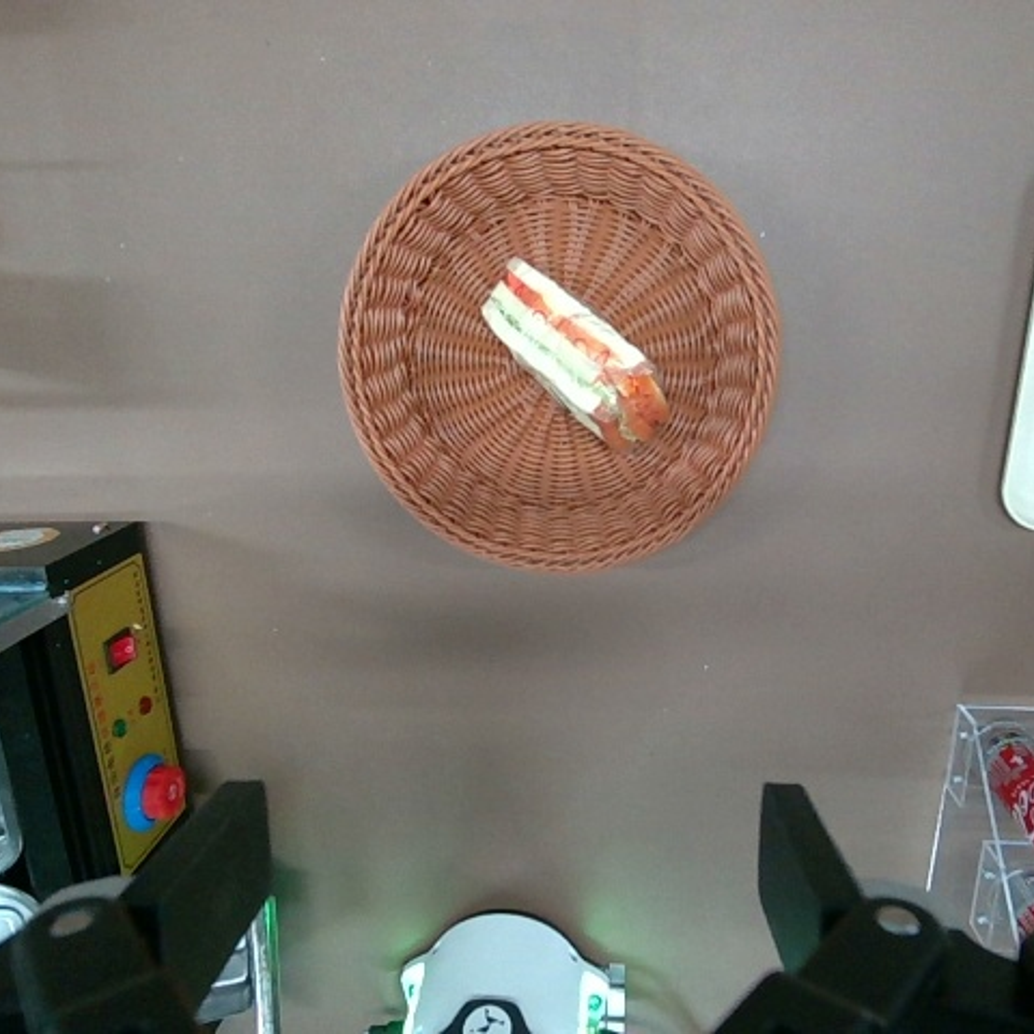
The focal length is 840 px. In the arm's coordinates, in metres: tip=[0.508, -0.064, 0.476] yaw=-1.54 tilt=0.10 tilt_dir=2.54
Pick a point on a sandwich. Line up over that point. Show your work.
Sandwich: at (574, 352)
Where the gripper would land: (599, 445)
Offset right in the image ≈ -0.013 m
Offset up in the image ≈ 0.070 m
Image right, in the arm's axes = (cos(yaw), sin(yaw)) = (cos(-1.54), sin(-1.54)) = (0.031, -1.000)
Image up, in the arm's axes = (-sin(yaw), cos(yaw)) = (1.000, 0.031)
Move = offset right · image right + offset up · image up = -0.013 · (0.031, -1.000) + 0.070 · (1.000, 0.031) = (0.070, 0.015) m
New position = tip + move = (0.508, -0.064) + (0.070, 0.015) = (0.578, -0.049) m
Length of the move = √(0.070² + 0.015²) = 0.072 m
Already lined up (within 0.02 m)? 0.072 ≥ 0.02, so no
